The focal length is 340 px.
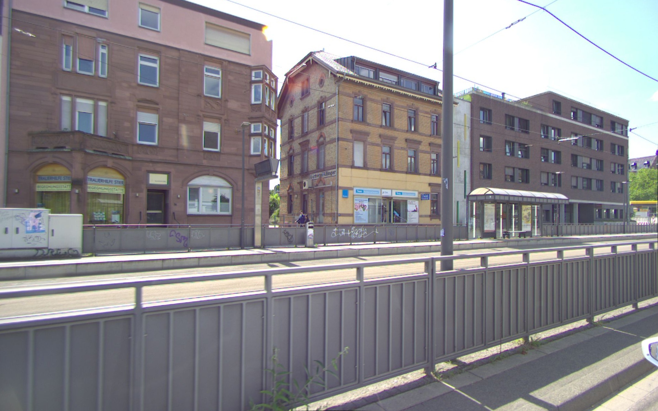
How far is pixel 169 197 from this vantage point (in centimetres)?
2078

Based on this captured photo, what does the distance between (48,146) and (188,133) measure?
6.94 m

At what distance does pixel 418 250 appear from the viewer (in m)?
14.2

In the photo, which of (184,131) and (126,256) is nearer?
(126,256)

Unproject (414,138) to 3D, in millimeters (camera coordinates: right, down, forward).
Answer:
(7741, -6204, 31341)

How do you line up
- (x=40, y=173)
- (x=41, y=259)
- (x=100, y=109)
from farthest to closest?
(x=100, y=109) → (x=40, y=173) → (x=41, y=259)

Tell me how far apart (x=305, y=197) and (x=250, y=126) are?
10008 millimetres

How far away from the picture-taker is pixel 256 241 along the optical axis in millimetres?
12799

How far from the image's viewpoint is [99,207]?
60.8ft

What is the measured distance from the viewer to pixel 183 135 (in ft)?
69.3

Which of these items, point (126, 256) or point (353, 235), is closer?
point (126, 256)

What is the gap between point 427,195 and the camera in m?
31.1

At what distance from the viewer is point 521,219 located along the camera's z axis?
23.4m

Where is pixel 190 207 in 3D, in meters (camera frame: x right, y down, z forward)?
(-9.01, -0.06, 21.54)

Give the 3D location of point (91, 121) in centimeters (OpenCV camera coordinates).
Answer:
(-1347, -469, 1892)

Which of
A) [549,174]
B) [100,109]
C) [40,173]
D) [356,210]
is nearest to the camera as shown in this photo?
[40,173]

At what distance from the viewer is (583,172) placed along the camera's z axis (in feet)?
160

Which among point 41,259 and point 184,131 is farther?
point 184,131

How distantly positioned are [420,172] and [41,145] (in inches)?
1083

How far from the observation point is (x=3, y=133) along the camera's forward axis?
16.9 meters

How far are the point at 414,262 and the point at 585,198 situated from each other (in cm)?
5185

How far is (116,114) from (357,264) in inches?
694

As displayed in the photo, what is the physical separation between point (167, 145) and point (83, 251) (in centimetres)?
1336
